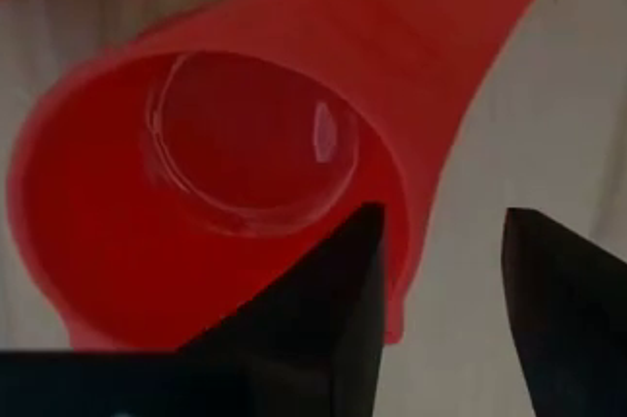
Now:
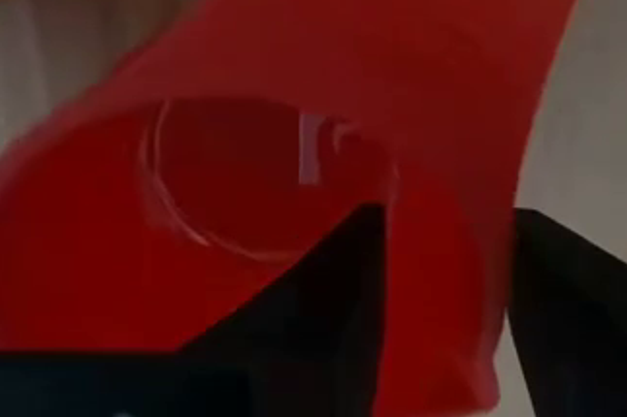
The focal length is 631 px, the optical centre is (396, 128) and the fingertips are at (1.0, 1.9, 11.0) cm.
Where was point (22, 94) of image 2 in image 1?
[35, 67]
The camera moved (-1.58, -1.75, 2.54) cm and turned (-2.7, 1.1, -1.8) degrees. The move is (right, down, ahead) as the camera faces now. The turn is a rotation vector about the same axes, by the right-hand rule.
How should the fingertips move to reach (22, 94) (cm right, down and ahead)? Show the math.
Same point in image 1: (35, 67)
Lens distortion: small
With the camera's turn undone = (35, 67) rotated by (2.7, -1.1, 1.8) degrees = (19, 24)
Disparity in y = 24 − 94 = -70 px
Pixels from centre = 24 − 128 = -104 px
Depth = (focal length × move down − pixels from centre × move ahead) ÷ disparity = (631 × (-1.75) − (-104) × 2.54) ÷ (-70) = (-1104.25 − (-264.16)) ÷ (-70) = -840.09 ÷ (-70) = 12.0 cm
Right of the camera = (x − centre x) × depth ÷ focal length = (22 − 396) × 12.0 ÷ 631 = -7.1 cm
Down from the camera = (y − centre y) × depth ÷ focal length = (94 − 128) × 12.0 ÷ 631 = -0.6 cm
Offset = (right, down, depth) − fingertips = (-7.1, -0.6, 12.0) − (1.0, 1.9, 11.0) = (-8.1, -2.5, 1.0) cm
Would closing now pinch that exact spot? no
